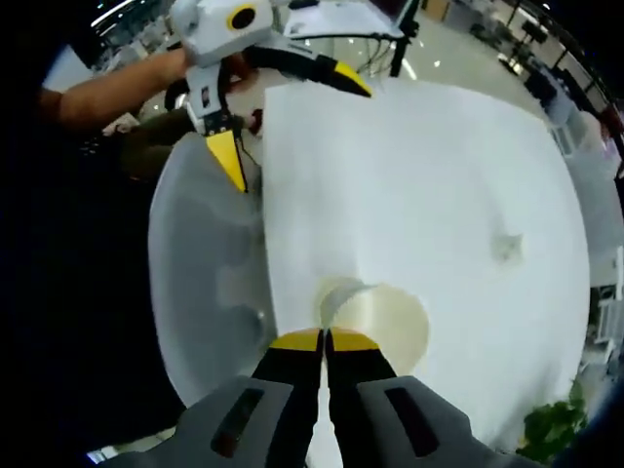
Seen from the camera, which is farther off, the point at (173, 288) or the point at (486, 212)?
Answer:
Checking the point at (173, 288) against the point at (486, 212), the farther from the camera turns out to be the point at (486, 212).
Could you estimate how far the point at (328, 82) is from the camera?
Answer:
The camera sees the point at (328, 82) at a depth of 6.6 inches.
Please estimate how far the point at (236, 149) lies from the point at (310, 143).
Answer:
In the real scene, the point at (236, 149) and the point at (310, 143) are separated by 10.6 inches, point to point.
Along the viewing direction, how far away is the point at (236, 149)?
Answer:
The camera depth at the point at (236, 149) is 5.0 inches.
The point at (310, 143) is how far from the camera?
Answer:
Seen from the camera, the point at (310, 143) lies at a depth of 14.4 inches.
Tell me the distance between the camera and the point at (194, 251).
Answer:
The point at (194, 251) lies at roughly 9.7 inches from the camera.
